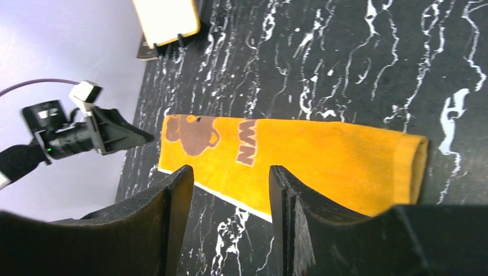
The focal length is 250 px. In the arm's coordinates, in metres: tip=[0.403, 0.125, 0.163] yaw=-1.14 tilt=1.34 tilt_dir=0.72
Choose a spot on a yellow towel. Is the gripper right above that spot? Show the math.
Yellow towel: at (358, 162)
Where the gripper would land: (345, 188)
Offset right in the picture ≈ 0.017 m
Offset up in the picture ≈ 0.022 m
Picture right, in the arm's axes = (cos(yaw), sin(yaw)) = (cos(-1.14), sin(-1.14)) = (0.418, -0.909)
Picture up, in the arm's axes = (-sin(yaw), cos(yaw)) = (0.909, 0.418)
Move = offset right × picture right + offset up × picture up = 0.017 × (0.418, -0.909) + 0.022 × (0.909, 0.418) = (0.027, -0.006) m
New position = tip + move = (0.403, 0.125) + (0.027, -0.006) = (0.430, 0.119) m
Length of the move = √(0.027² + (-0.006)²) = 0.028 m
Lined up (within 0.02 m)? 0.028 ≥ 0.02, so no
